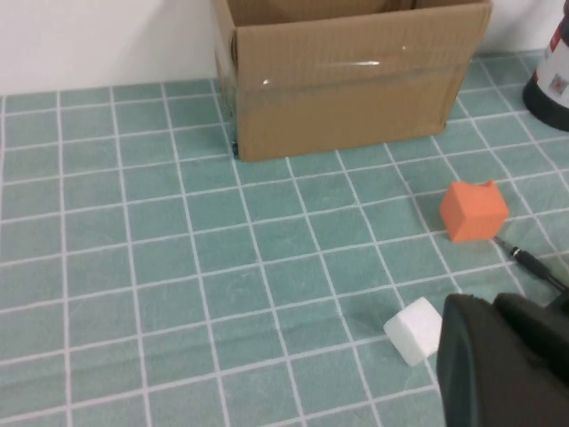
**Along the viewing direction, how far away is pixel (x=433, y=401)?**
36.5 cm

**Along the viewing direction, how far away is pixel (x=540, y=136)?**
52.0 cm

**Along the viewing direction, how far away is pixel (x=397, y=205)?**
46.3 cm

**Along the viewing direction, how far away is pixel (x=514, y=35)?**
58.5 cm

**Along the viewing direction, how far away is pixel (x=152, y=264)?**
41.7 cm

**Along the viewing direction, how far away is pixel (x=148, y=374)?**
36.6 cm

